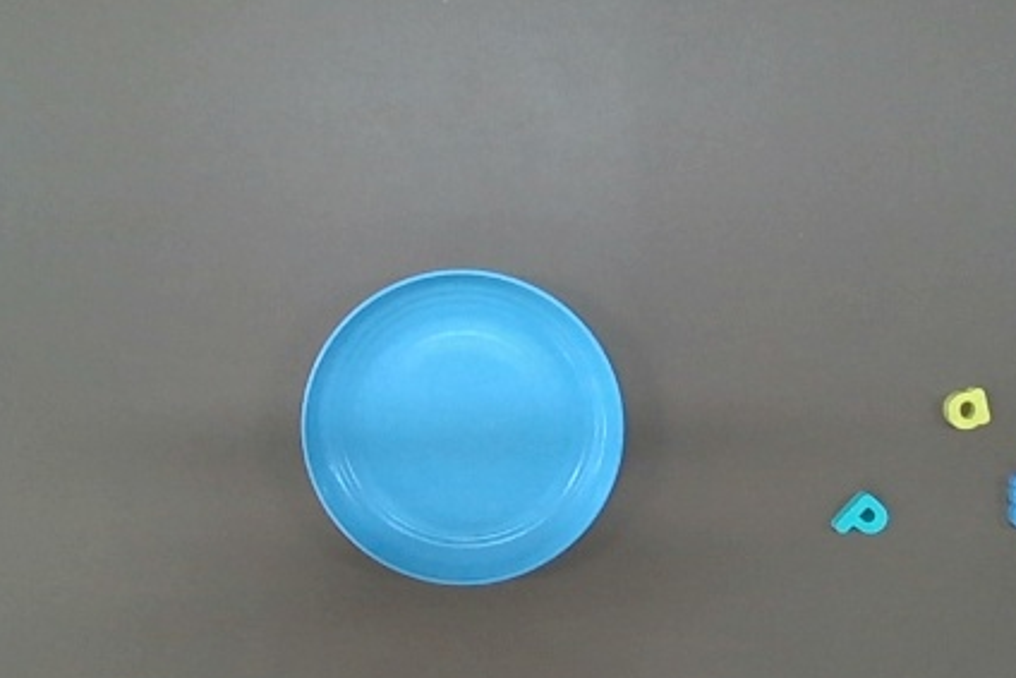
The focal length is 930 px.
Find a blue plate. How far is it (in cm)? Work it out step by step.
Location: (461, 427)
Endpoints: (300, 428), (624, 428)
Apparent span = 624 - 300 = 324 px
Physical span ≈ 19.8 cm
Distance from the camera = focal length × physical span / apparent span = 930 × 19.8 / 324 = 56.8 cm
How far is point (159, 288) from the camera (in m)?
0.582
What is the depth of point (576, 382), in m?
0.580
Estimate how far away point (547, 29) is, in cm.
55.6
